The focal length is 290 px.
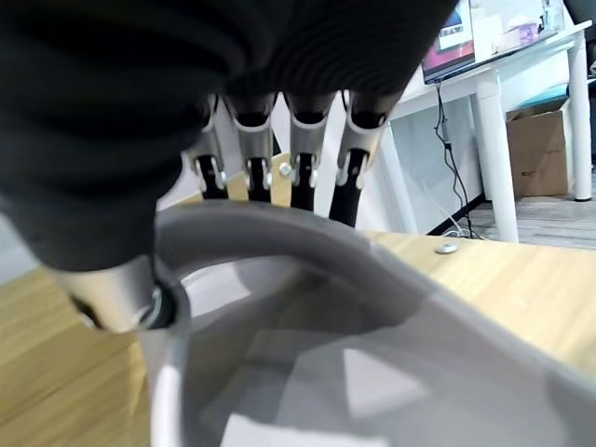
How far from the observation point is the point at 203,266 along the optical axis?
135mm

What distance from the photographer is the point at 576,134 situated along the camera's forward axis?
4.229 ft

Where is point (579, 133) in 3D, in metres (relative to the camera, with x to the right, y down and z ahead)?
(1.303, -0.461, 1.278)

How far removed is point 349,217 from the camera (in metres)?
0.145

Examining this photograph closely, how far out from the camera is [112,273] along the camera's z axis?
6.5 centimetres

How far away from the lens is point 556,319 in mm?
156

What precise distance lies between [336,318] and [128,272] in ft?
0.304

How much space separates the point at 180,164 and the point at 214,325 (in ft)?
0.323

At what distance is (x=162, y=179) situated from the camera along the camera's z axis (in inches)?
2.37

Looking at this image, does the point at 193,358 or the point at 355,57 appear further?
the point at 193,358

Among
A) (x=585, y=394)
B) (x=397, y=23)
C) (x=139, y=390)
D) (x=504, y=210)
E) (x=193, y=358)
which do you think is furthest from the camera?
(x=504, y=210)

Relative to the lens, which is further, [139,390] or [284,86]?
[139,390]

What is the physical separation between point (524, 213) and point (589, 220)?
0.230m

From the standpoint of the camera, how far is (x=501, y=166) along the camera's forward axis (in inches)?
39.31

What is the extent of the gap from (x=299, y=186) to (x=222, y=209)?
51 mm

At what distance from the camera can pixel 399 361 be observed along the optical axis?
11.5 cm

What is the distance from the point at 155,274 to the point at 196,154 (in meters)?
0.078

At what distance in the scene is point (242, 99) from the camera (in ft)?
0.352

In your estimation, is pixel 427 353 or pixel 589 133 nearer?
pixel 427 353

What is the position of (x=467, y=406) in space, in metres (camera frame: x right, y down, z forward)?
(0.061, 0.056, 0.099)

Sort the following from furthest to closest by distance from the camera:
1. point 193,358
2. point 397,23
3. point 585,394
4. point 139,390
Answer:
point 139,390 → point 193,358 → point 585,394 → point 397,23

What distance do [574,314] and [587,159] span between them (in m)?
1.715

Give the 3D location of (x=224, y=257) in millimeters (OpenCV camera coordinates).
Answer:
(-27, 9, 135)
